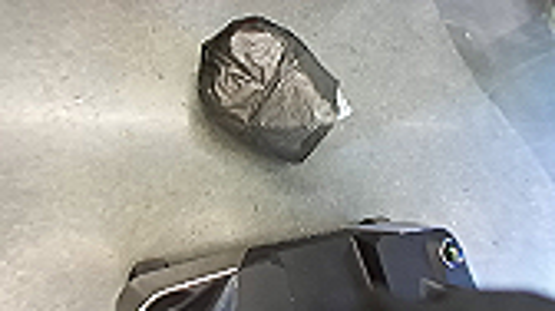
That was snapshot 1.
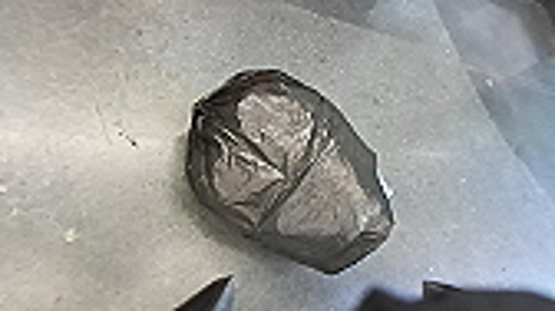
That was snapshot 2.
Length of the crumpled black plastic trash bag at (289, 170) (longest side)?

14.4 inches

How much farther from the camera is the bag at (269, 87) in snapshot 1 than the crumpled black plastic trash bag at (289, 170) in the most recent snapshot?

8.6 inches

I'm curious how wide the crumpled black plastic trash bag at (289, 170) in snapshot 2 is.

9.8 inches

